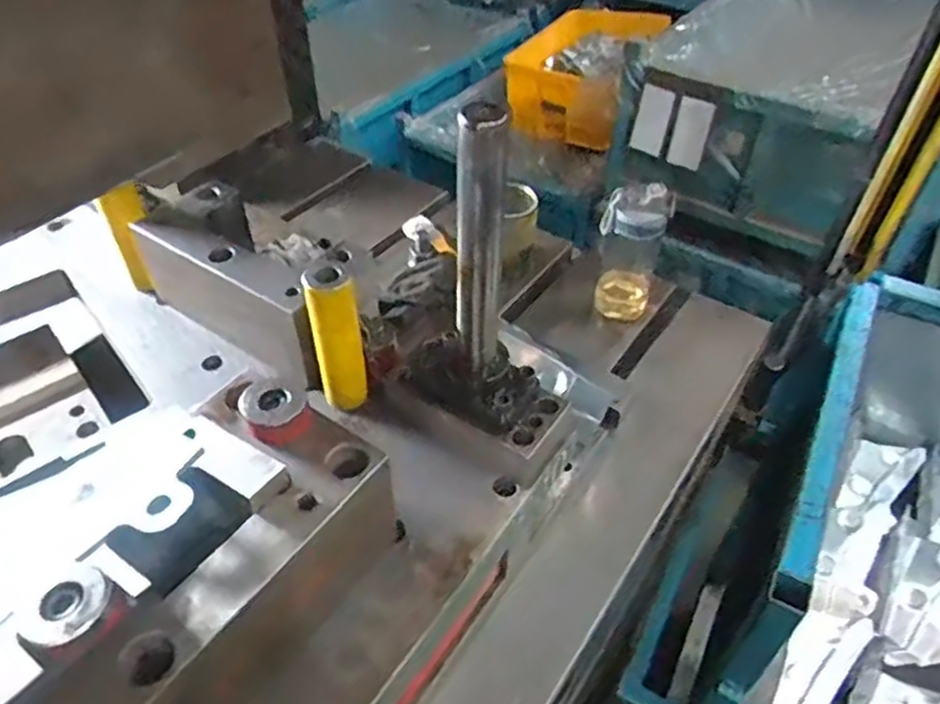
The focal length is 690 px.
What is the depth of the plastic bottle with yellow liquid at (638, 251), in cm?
87.6
